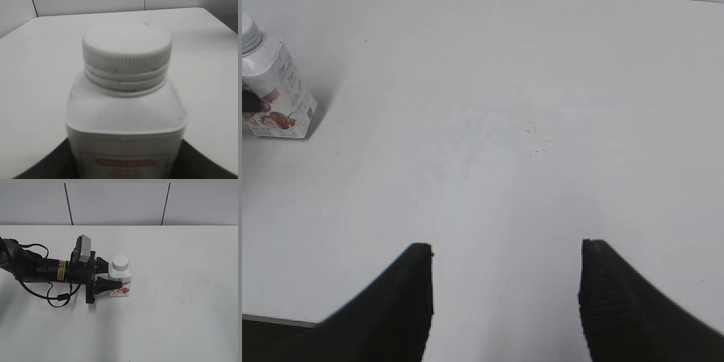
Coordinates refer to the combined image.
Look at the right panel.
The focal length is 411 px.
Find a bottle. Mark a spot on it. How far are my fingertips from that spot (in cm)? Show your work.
Where the fingertips would meet: pixel (508, 272), depth: about 12.1 cm
Bottle: pixel (277, 89), depth: about 38.6 cm
Ahead = object depth - fingertip depth = 38.6 - 12.1 = 26.5 cm
Right of the fingertips: about -21.7 cm
Down from the fingertips: about -11.5 cm
Straight-line distance = sqrt(ahead^2 + right^2 + down^2) = sqrt(26.5^2 + (-21.7)^2 + (-11.5)^2) = 36.1 cm
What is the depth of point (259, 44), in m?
0.369
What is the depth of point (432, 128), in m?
0.468
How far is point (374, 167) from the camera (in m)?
0.432
